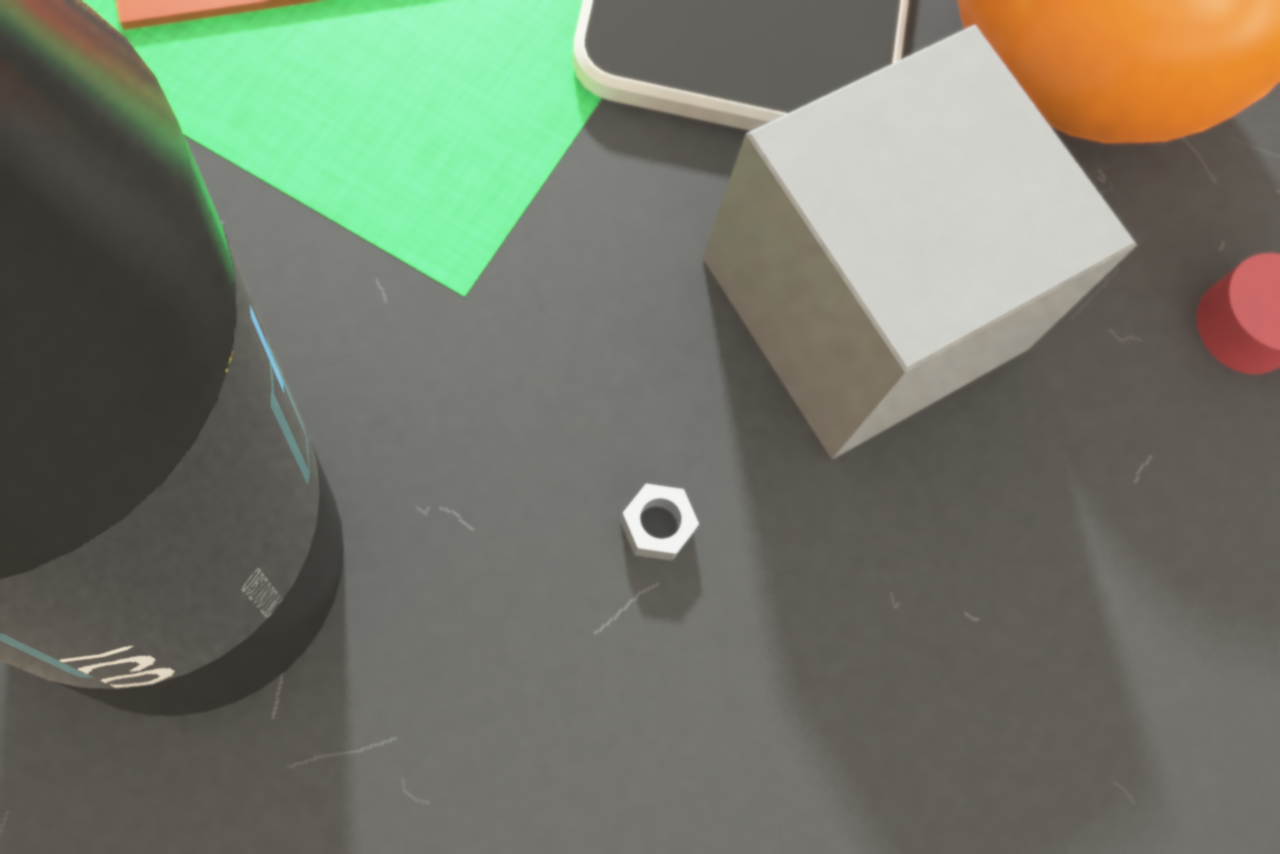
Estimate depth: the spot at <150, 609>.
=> approximately 0.166 m
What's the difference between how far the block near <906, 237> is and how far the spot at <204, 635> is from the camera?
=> approximately 0.039 m
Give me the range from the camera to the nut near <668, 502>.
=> approximately 0.259 m
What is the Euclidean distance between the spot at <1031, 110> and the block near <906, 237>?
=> approximately 0.037 m
